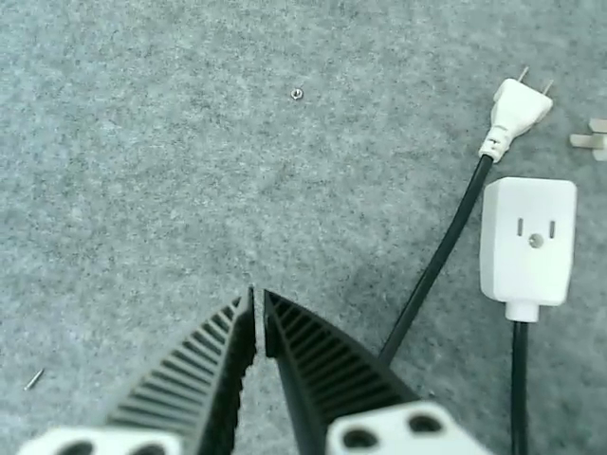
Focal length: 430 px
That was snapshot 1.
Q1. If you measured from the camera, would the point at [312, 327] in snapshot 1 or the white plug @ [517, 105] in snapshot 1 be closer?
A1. The point at [312, 327] in snapshot 1 is closest.

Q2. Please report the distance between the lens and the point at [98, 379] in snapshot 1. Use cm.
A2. I'd estimate 18.1 centimetres.

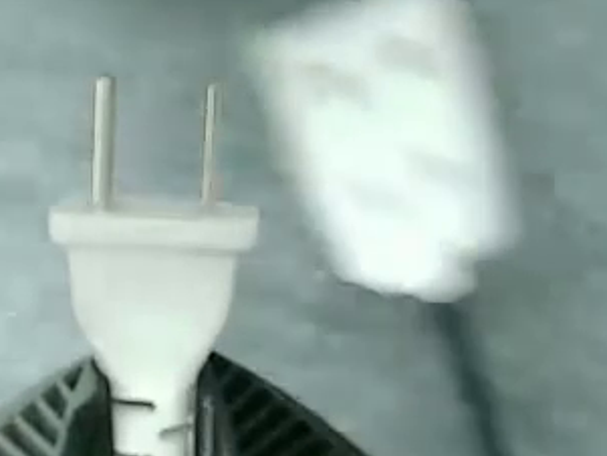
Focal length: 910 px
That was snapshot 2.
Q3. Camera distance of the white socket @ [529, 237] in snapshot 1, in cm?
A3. It's 16.6 centimetres away.

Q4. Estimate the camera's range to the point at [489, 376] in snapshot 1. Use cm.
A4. Roughly 17.6 centimetres from the viewpoint.

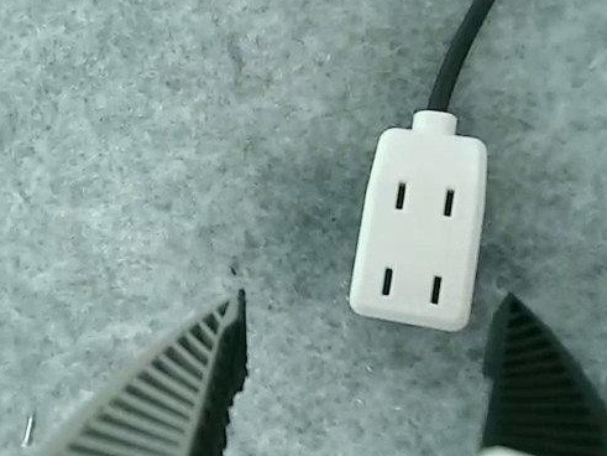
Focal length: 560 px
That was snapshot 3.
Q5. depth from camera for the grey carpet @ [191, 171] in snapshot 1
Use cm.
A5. Close to 20.2 centimetres.

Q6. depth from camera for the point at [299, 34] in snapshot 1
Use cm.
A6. Roughly 21.8 centimetres.

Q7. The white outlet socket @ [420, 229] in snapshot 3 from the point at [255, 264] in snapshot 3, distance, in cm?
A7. The distance is about 5.4 centimetres.

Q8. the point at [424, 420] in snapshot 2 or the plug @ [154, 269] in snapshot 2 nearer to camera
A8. The plug @ [154, 269] in snapshot 2 sits closer.

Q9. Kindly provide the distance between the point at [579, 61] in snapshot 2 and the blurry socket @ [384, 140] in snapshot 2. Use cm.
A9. I'd say 4.6 centimetres.

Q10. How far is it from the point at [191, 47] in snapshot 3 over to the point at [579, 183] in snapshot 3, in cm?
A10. Estimated: 12.0 centimetres.

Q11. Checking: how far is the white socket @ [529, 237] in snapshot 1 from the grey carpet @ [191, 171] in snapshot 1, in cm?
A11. They're about 14.8 centimetres apart.

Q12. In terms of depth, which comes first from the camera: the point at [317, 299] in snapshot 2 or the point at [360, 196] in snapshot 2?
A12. The point at [360, 196] in snapshot 2 sits closer.

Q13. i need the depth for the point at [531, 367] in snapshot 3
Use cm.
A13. Estimated at 10.0 centimetres.

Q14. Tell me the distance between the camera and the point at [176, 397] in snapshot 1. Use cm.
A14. I'd estimate 8.4 centimetres.

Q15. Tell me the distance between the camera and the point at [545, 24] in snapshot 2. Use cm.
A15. The camera is 17.2 centimetres from the point at [545, 24] in snapshot 2.

